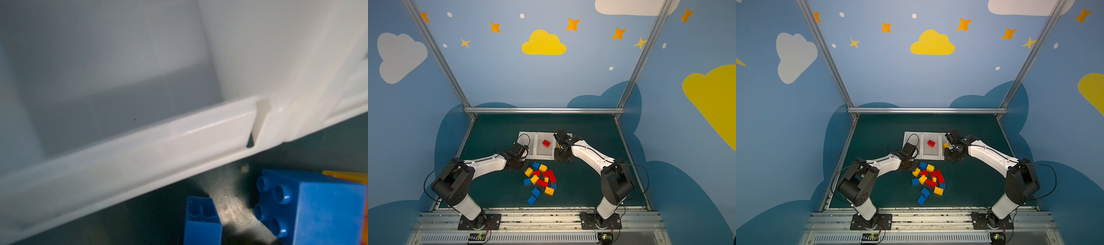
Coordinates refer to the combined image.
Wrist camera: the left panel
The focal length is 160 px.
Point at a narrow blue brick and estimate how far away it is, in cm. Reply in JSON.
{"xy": [201, 237], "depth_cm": 7.0}
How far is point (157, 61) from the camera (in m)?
0.089
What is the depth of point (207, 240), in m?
0.070
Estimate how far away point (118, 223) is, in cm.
9.3
